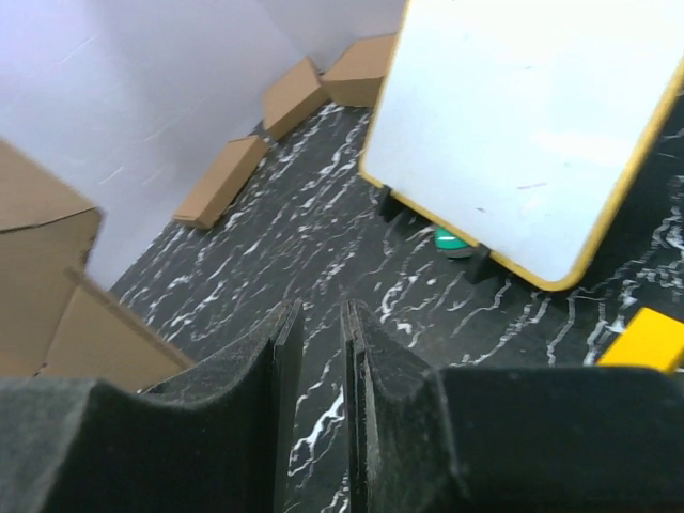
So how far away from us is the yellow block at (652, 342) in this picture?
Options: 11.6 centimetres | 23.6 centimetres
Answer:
23.6 centimetres
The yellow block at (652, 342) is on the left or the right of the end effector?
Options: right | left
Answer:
right
